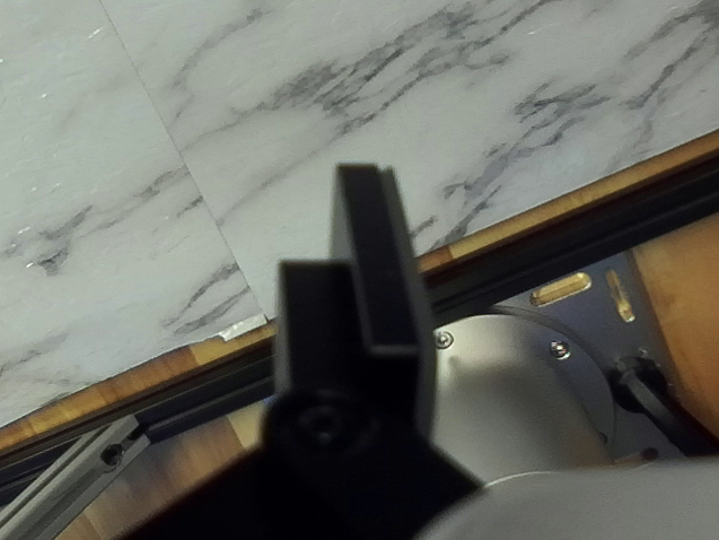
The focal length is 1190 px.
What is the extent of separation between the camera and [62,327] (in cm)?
56.0

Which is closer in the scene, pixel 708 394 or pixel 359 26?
pixel 359 26

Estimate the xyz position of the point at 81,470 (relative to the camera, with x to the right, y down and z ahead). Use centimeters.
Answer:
(-13.1, 9.4, 55.3)

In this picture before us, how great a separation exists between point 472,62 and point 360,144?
61mm

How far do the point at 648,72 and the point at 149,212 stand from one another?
23.1 centimetres

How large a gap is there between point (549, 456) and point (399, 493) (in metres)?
0.387

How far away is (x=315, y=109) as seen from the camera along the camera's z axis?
527mm

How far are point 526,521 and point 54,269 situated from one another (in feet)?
1.613

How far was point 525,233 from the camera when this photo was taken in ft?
1.853

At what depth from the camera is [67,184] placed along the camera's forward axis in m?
0.530

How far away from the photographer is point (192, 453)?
60.2 centimetres

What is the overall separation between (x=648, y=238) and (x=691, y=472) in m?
0.498

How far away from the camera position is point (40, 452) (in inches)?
22.67

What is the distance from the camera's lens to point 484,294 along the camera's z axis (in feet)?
1.875

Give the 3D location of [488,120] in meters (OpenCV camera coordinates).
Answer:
(0.056, -0.067, 0.538)

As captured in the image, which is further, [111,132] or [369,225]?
[111,132]

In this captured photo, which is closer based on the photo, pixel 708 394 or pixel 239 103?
pixel 239 103

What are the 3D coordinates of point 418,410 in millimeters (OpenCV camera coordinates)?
(5, 13, 115)

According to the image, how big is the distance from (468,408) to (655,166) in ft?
0.467

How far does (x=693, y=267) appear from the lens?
23.11 inches

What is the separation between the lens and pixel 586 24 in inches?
20.64

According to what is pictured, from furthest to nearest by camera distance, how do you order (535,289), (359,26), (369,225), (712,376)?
(712,376) > (535,289) > (359,26) > (369,225)

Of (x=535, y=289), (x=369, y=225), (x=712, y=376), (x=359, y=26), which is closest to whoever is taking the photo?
(x=369, y=225)
